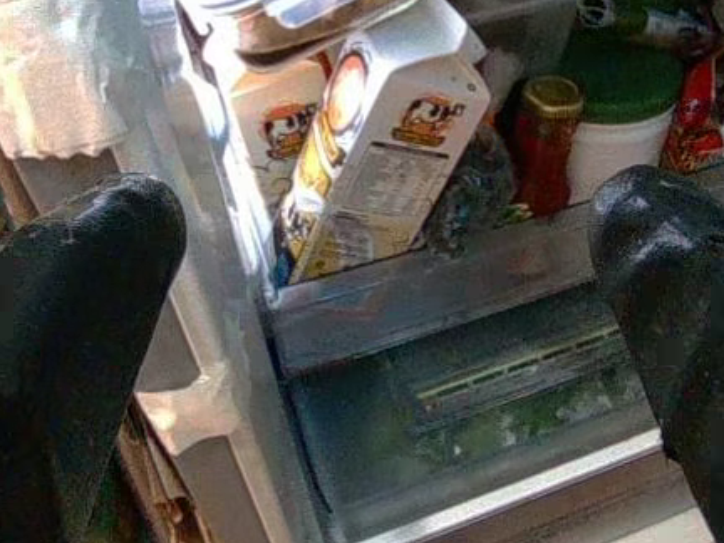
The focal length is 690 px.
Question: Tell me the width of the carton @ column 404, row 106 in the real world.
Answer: Roughly 87 mm.

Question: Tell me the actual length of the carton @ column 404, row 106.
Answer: I'd put the carton @ column 404, row 106 at 177 mm.

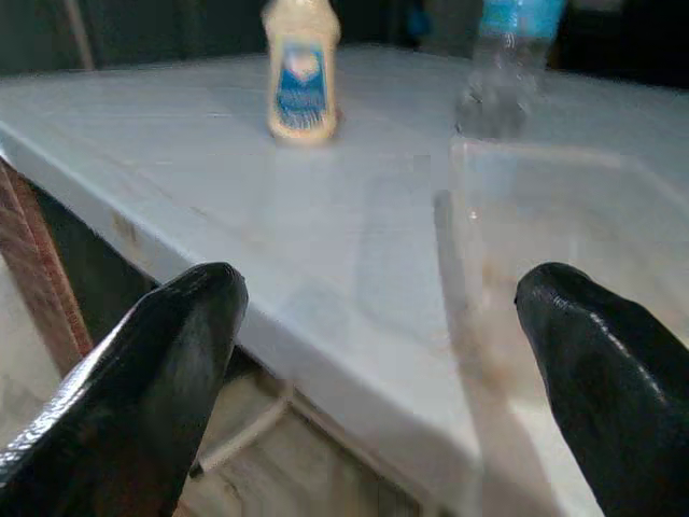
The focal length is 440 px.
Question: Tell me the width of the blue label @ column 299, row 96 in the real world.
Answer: Roughly 38 mm.

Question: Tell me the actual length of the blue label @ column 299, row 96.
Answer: I'd put the blue label @ column 299, row 96 at 66 mm.

